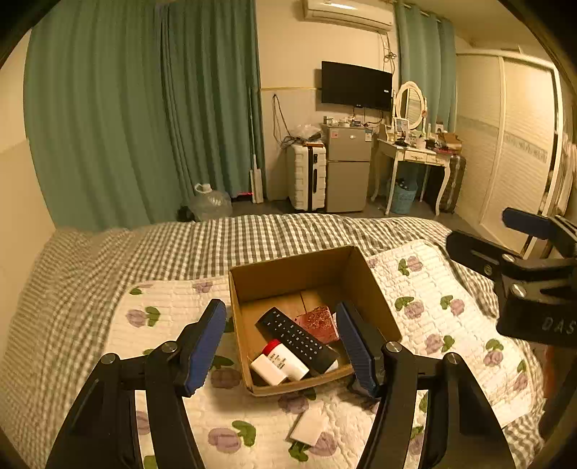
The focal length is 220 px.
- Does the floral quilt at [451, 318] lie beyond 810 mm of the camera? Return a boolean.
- false
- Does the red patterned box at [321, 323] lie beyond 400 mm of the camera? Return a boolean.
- false
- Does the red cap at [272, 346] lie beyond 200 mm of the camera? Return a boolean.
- true
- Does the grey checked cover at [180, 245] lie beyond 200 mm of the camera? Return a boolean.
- true
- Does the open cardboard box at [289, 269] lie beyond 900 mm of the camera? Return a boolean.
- false
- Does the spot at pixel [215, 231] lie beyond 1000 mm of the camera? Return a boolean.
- false
